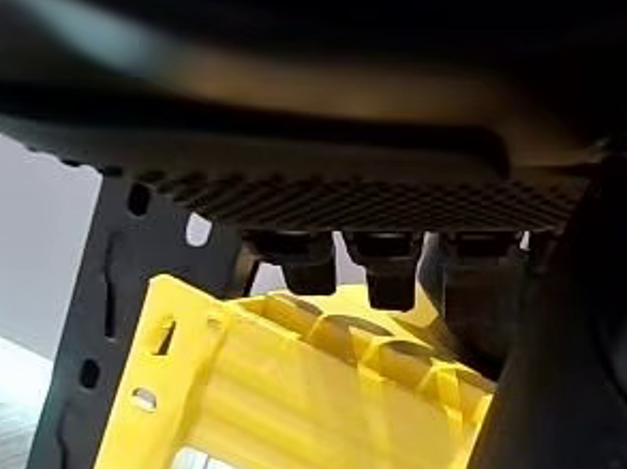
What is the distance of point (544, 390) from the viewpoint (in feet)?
0.229

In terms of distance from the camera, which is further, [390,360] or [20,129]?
[390,360]

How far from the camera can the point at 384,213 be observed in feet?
0.269

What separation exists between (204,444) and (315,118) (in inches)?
7.60

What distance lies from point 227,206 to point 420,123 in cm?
2.9

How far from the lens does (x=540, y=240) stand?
82mm

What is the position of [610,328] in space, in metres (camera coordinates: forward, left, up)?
(0.064, -0.031, -0.010)

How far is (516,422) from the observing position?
0.241 ft

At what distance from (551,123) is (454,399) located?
155mm

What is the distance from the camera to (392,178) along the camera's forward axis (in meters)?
0.072

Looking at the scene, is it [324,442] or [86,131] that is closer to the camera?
[86,131]

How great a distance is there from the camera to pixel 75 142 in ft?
0.223

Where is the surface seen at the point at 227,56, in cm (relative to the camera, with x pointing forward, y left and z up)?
(6.0, 0.7, 1.5)

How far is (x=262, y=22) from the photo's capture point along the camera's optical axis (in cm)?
5.8

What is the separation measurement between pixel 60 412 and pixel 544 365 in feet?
0.750

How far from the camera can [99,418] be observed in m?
0.251

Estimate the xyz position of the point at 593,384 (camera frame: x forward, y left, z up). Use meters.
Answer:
(0.065, -0.030, -0.016)

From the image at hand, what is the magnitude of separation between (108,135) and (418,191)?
32 mm

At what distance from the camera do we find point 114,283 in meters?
0.252

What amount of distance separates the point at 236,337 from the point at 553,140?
177 millimetres

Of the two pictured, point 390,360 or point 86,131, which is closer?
point 86,131
